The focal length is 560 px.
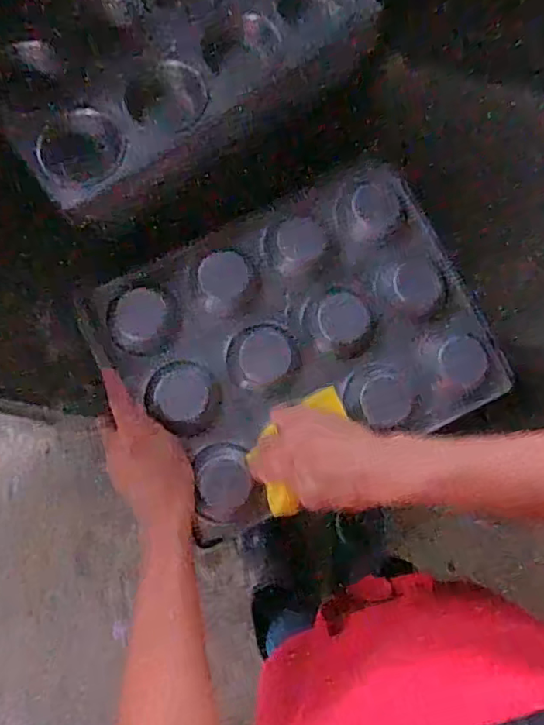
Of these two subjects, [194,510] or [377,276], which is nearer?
[194,510]

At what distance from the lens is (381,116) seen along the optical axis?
532 mm

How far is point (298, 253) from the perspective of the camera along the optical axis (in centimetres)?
54.0

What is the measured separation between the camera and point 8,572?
1.30m

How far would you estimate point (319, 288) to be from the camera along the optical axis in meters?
0.54

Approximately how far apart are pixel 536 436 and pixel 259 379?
0.24 meters

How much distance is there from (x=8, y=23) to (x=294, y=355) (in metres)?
0.36

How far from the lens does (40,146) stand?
471 millimetres

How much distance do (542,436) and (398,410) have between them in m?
0.17

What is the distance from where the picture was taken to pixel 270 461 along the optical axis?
17.39 inches

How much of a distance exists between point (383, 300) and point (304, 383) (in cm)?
11.1

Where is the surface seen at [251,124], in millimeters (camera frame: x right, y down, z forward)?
(-19, -221, 522)

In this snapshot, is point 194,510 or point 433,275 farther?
point 433,275

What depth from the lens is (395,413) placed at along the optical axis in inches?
20.43

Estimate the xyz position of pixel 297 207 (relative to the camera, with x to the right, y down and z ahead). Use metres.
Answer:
(0.025, -0.149, 0.541)

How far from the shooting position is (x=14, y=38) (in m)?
0.46

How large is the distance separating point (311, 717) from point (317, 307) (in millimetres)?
354

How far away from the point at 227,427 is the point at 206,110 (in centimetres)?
28.7

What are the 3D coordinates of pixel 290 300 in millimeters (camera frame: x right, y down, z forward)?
(18, -59, 535)

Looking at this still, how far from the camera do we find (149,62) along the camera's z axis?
1.611 feet
